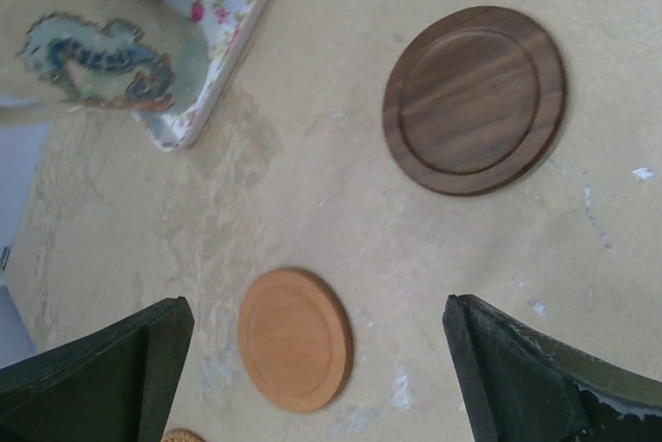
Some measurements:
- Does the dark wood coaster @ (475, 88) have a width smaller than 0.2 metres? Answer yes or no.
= Yes
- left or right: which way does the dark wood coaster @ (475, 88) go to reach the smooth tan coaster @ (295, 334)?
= left
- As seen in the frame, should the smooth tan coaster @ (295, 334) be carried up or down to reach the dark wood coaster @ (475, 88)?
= up
